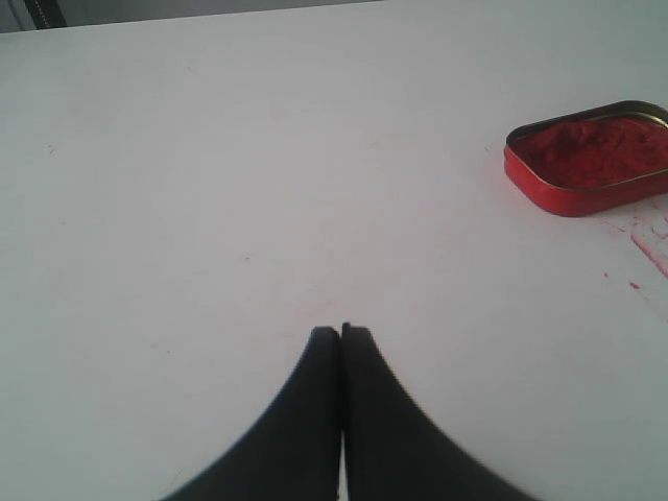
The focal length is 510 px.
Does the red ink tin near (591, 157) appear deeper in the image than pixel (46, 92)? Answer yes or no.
no

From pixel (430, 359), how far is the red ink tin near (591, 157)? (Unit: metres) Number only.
0.236

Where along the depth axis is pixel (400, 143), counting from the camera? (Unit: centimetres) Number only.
46.5

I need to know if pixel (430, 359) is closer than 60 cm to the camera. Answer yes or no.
yes

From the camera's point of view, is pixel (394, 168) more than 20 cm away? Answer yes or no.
yes

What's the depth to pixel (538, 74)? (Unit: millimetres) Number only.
542

